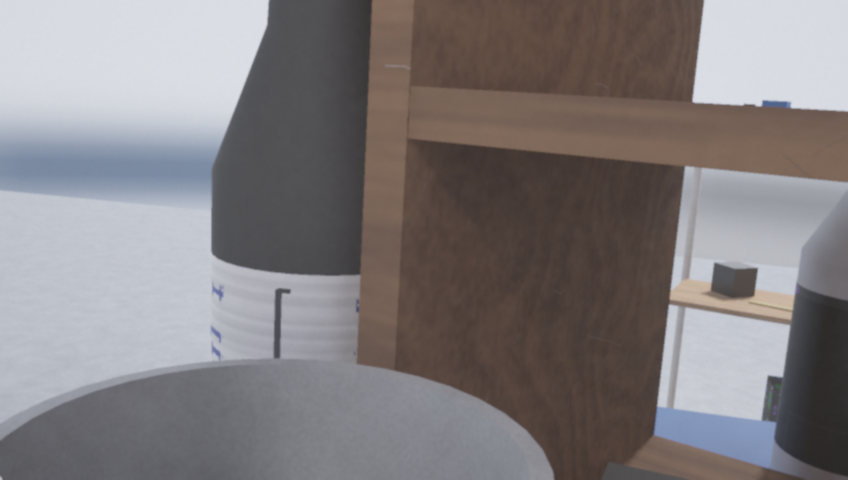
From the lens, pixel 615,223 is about 29.5 centimetres away.
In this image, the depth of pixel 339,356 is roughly 21.0 centimetres.
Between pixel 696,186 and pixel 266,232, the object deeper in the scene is pixel 696,186.
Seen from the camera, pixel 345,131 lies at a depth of 20.4 centimetres.
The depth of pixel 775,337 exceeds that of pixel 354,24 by 281.7 centimetres.
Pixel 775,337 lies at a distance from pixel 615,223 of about 302.1 centimetres.
